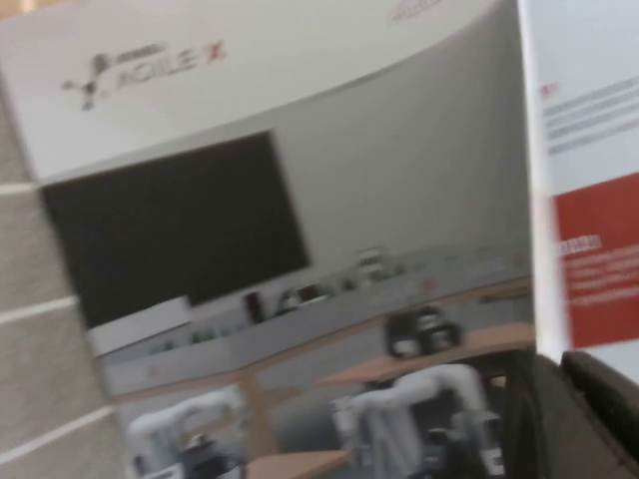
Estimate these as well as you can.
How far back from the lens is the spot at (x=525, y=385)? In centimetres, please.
9.9
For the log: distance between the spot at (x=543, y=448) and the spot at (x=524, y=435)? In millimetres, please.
19
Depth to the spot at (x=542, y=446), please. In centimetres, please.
8.1
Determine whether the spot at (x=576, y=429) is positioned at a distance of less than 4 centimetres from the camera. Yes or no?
no
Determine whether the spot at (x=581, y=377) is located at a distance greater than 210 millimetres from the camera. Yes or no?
no
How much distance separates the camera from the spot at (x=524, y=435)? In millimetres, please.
98
